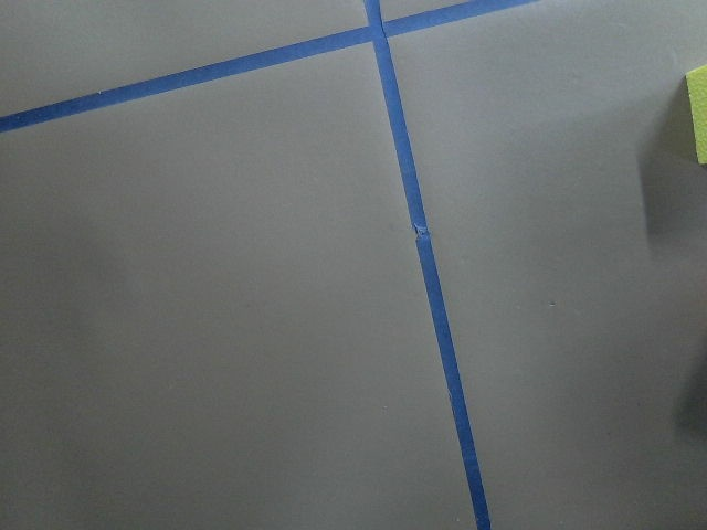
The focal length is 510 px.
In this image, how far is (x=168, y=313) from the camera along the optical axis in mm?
358

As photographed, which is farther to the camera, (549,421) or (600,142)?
(549,421)

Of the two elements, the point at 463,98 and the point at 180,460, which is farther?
the point at 180,460

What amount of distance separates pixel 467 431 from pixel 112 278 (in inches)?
10.67

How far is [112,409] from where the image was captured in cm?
36.7

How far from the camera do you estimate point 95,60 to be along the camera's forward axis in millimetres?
340

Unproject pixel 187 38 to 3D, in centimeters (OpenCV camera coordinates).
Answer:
(-11.0, -15.2, 33.8)

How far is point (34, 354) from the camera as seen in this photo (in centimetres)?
36.3

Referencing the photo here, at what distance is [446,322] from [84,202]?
0.859 feet

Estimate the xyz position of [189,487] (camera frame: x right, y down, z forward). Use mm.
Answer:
(-119, 159, 372)

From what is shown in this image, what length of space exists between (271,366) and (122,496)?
148 millimetres

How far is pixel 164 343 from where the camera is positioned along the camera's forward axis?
0.361 m

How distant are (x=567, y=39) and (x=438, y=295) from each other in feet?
0.616

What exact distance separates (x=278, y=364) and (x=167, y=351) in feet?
0.259

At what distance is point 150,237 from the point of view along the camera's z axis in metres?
0.353

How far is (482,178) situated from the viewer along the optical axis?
345mm

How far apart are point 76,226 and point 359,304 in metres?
0.201

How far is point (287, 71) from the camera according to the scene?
339 mm

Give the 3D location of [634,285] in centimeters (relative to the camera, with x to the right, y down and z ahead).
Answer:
(19.2, 1.2, 35.1)

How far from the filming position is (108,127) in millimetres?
345
